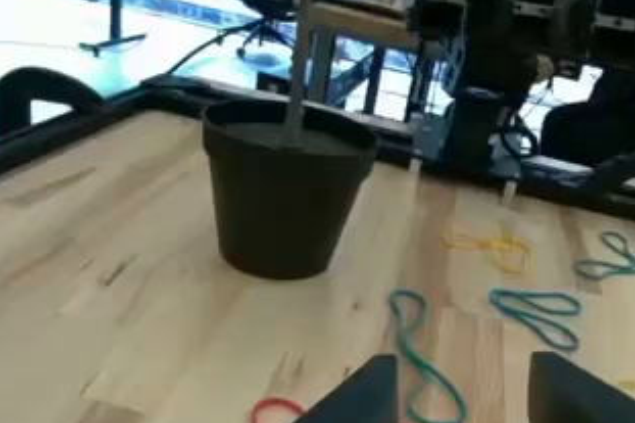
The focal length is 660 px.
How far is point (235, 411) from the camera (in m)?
0.34
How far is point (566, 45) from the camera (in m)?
0.53
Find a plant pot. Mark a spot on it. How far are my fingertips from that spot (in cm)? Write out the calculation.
Where the fingertips would meet: pixel (472, 384), depth ≈ 11.0 cm
Plant pot: pixel (286, 189), depth ≈ 41.8 cm
Ahead = object depth − fingertip depth = 41.8 − 11.0 = 30.8 cm
Right of the fingertips ≈ -8.8 cm
Down from the fingertips ≈ -6.9 cm
Straight-line distance = √(ahead² + right² + down²) = √(30.8² + (-8.8)² + (-6.9)²) = 32.8 cm
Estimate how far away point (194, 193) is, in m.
0.56
